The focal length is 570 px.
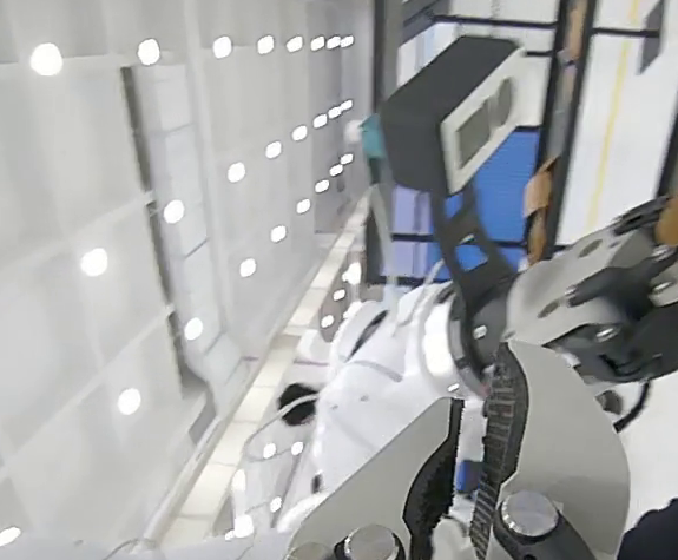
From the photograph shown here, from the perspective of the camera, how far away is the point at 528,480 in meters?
0.083

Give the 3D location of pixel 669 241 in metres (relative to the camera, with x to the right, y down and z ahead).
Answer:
(0.112, -0.014, 0.186)

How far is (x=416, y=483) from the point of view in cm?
9.4

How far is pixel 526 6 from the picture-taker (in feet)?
10.366

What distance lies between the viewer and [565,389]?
0.324 ft

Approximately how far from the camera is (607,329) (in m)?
0.189

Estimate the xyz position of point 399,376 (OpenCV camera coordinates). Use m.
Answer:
(0.030, 0.059, 0.328)

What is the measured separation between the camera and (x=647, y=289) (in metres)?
0.187

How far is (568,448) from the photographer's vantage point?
8.7 cm

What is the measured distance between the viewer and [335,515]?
89 millimetres

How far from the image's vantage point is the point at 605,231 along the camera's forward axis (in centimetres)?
23.8

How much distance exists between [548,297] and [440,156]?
0.236 feet

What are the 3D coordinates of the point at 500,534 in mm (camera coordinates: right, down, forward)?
(22, 38, 76)
